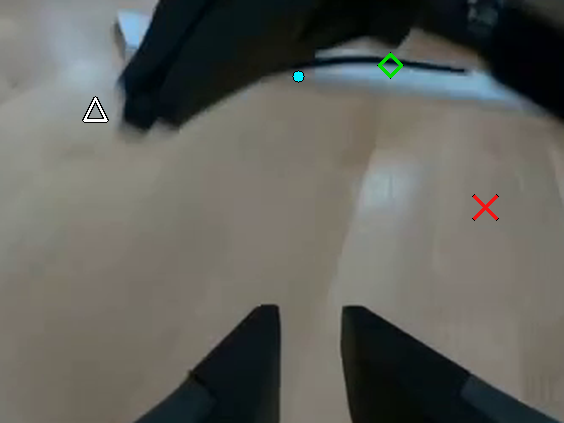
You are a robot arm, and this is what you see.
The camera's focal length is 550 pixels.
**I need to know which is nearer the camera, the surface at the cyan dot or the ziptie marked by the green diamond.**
The surface at the cyan dot

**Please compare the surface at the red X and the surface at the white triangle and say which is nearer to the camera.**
The surface at the white triangle

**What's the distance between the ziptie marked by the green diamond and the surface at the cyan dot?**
Approximately 10.3 centimetres

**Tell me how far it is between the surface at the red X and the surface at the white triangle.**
Approximately 22.6 centimetres

